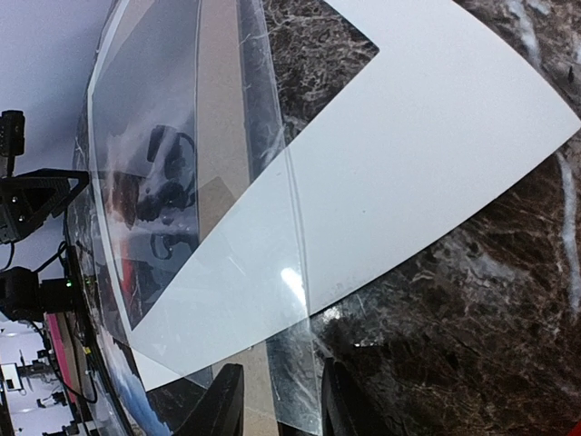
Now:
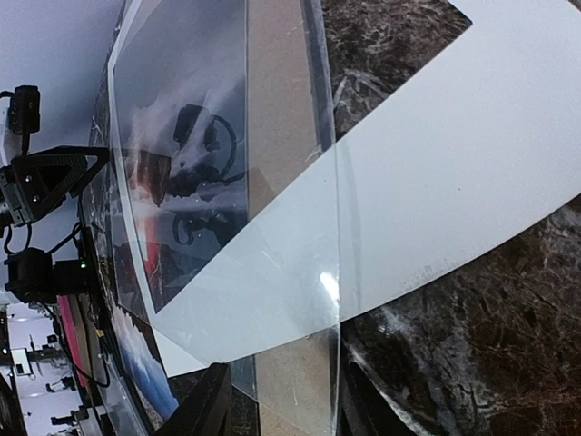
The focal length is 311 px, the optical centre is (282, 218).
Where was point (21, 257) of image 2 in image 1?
[7, 275]
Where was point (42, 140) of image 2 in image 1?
[27, 160]
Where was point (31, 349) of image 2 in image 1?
[21, 364]
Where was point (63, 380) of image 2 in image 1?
[53, 395]
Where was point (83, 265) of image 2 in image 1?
[68, 284]
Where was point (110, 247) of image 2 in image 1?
[93, 267]
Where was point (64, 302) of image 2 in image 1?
[52, 319]
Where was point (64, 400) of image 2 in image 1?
[55, 415]
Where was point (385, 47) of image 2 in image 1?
[320, 94]
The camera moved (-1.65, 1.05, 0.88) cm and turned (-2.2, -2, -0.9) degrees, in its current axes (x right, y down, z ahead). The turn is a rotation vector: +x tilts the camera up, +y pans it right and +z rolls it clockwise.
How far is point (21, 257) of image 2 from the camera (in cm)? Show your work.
Same point in image 1: (7, 275)
Lens distortion: too large to triangulate
Depth by eye ~ 38.0 cm
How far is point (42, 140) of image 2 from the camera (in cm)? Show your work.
Same point in image 1: (27, 160)
Lens distortion: too large to triangulate
Depth by eye ~ 45.6 cm
